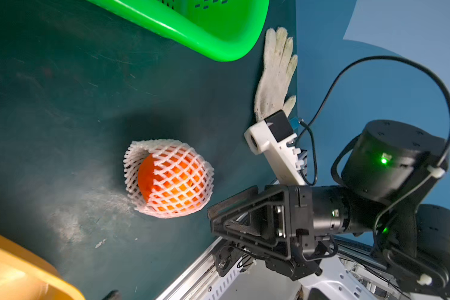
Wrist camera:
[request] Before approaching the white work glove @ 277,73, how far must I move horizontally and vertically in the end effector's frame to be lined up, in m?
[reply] 0.122 m right, 0.075 m up.
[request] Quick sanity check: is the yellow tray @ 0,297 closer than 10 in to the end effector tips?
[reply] Yes.
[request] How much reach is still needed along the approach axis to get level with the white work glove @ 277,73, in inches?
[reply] 14.7 in.
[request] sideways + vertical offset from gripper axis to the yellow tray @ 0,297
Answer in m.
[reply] 0.188 m left, 0.081 m down.
